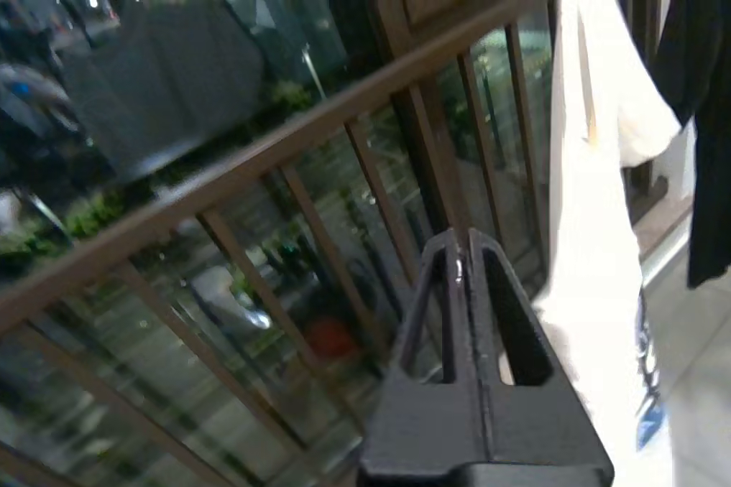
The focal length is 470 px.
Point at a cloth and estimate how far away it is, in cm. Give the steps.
Pixel: (164, 85)
Edge pixels: (75, 111), (248, 36)
Apparent span = √((248 - 75)² + (111 - 36)²) = 189 px
Actual span ≈ 23.3 cm
Distance from the camera = focal length × actual span / apparent span = 470 × 23.3 / 189 = 57.9 cm
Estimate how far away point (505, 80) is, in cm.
94.2
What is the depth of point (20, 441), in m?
0.635
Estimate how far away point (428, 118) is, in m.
0.829
